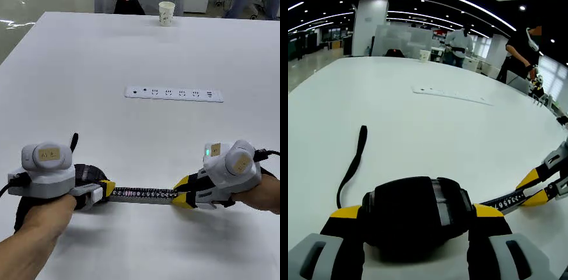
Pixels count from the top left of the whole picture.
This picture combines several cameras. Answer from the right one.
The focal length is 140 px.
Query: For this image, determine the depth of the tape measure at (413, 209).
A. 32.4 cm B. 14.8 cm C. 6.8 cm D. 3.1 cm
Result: C
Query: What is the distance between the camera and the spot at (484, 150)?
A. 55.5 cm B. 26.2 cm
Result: B
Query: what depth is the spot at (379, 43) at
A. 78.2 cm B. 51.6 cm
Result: A
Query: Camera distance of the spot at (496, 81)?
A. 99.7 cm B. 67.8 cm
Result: A
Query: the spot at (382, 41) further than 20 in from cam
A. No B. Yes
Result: B
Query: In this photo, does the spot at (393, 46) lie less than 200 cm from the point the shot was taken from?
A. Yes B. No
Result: A
